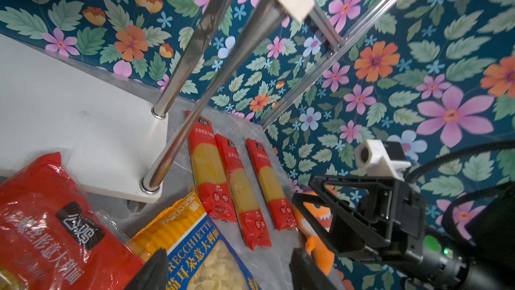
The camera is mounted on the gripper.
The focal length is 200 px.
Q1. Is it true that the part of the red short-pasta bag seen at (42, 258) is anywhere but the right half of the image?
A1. yes

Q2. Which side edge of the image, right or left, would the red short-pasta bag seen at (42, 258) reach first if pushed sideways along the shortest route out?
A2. left

